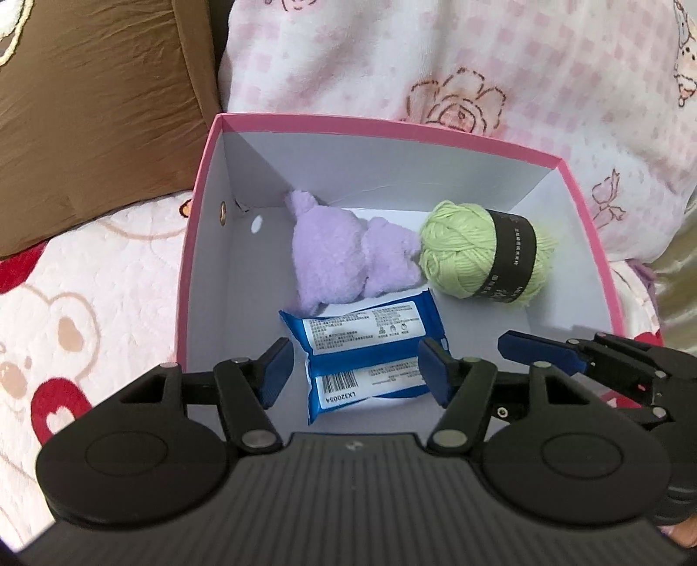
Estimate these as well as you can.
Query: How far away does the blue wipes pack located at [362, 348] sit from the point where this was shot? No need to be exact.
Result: approx. 9 inches
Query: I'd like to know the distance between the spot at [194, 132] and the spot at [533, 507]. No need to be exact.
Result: approx. 11 inches
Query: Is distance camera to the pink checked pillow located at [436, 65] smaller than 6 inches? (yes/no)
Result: no
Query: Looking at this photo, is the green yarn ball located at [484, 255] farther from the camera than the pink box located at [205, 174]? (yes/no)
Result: yes
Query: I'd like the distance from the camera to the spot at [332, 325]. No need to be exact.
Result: approx. 9 inches
